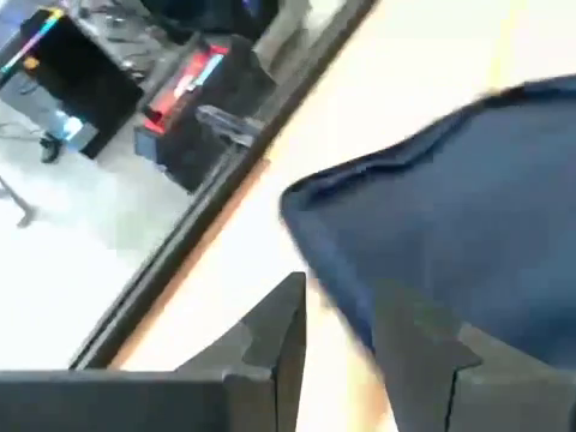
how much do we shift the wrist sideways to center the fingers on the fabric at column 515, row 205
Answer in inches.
right 4.9
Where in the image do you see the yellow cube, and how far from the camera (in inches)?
No yellow cube in view
